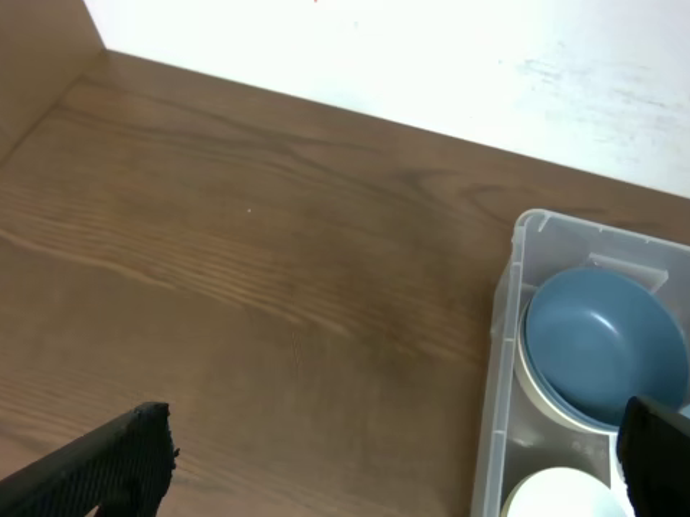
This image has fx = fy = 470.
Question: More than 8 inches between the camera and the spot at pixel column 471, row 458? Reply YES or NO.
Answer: YES

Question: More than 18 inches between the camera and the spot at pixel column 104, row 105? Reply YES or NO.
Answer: YES

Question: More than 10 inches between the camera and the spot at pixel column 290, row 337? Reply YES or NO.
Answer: YES

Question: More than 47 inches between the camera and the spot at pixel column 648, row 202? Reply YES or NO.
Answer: NO

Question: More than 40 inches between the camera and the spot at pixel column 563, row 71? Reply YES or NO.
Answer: NO

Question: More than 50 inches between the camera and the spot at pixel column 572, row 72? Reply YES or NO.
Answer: NO

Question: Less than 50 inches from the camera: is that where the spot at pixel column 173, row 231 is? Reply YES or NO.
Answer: YES

